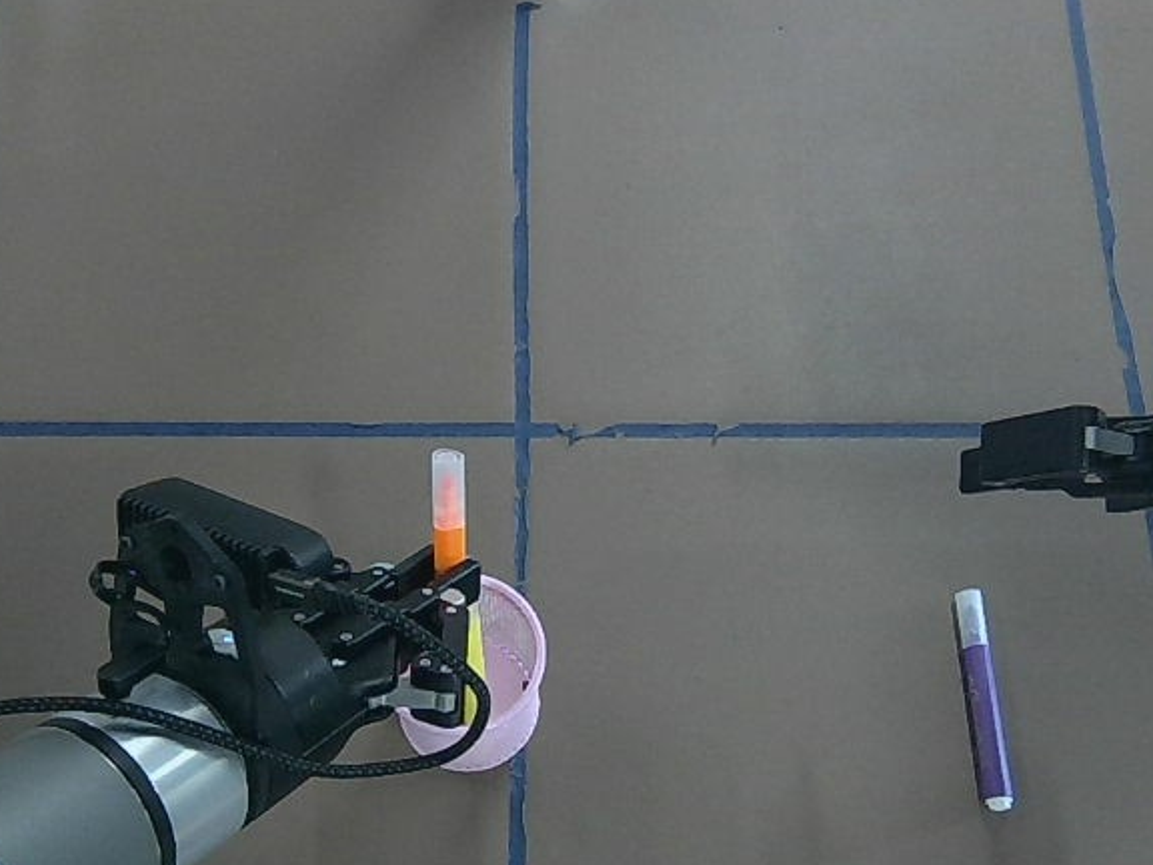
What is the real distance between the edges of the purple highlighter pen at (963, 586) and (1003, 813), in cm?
13.8
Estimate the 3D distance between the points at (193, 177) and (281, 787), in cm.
58.0
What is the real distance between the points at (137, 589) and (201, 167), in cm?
55.5
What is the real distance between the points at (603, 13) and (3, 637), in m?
0.61
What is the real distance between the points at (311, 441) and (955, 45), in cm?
55.4
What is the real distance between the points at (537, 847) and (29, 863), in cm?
39.3
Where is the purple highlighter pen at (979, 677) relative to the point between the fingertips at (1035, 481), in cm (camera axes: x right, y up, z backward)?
1.2, -10.6, -13.0
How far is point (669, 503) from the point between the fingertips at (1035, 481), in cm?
25.1
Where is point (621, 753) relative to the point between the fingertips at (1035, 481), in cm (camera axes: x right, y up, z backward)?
-20.2, -15.0, -12.2
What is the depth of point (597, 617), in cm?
85.5
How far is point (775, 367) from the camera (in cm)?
91.7
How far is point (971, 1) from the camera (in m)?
1.03
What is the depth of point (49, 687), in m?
0.83
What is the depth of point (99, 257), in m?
0.94
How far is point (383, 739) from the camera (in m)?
0.82
